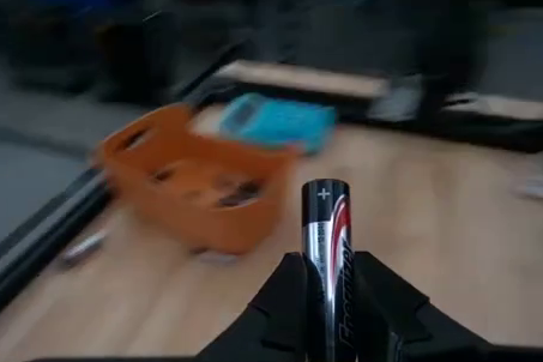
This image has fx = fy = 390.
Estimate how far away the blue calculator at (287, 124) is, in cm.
58.9
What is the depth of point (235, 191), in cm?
47.2
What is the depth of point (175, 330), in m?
0.342
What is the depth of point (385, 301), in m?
0.075
